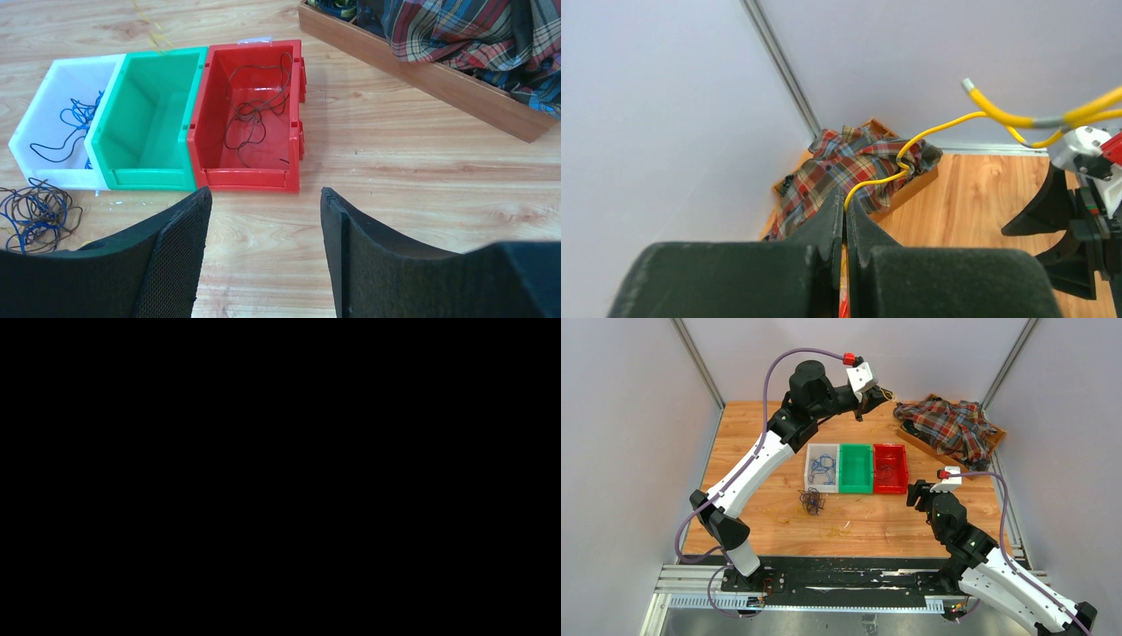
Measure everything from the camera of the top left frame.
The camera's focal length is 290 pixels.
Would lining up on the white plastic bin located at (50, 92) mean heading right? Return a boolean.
false

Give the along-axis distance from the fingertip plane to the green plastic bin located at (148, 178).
approximately 11.9 cm

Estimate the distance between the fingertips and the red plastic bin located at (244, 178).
approximately 17.3 cm

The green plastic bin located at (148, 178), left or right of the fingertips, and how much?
14.9 cm to the left

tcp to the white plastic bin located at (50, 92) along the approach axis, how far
approximately 24.1 cm

